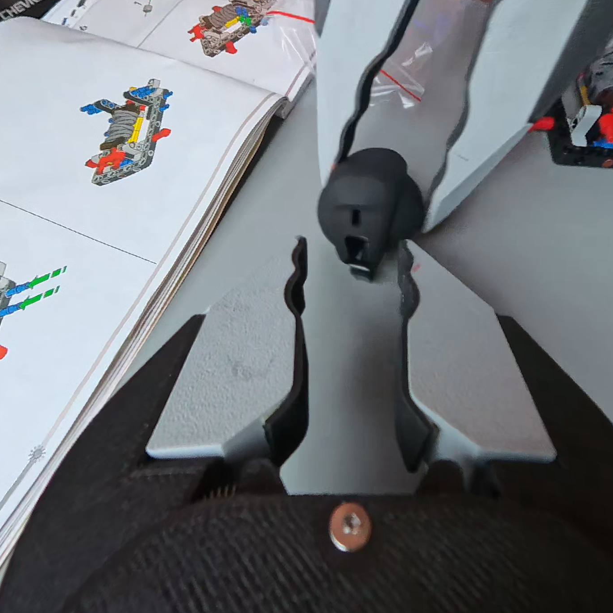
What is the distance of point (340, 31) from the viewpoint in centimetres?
11.9

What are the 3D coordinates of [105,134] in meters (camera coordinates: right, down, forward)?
(-0.113, -0.101, 0.216)

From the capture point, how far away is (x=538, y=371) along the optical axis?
0.073 m

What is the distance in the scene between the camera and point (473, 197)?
18.5 centimetres

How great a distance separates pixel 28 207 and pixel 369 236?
0.596ft

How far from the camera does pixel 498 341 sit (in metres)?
0.081

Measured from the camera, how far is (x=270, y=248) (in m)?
0.189

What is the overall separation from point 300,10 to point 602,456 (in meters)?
0.305

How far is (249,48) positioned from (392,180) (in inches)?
6.78

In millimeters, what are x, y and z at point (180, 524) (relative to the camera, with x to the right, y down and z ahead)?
(-17, 30, 56)

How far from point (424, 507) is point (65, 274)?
0.196 meters

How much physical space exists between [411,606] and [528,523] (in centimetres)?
2.0

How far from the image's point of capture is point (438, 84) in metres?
0.214

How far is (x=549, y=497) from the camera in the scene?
5.5cm

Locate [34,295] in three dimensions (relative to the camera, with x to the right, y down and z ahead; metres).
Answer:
(-0.125, -0.007, 0.190)

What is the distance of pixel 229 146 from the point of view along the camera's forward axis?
0.191 m

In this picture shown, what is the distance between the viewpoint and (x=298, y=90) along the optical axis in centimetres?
21.7

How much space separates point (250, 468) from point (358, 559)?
2.3 cm
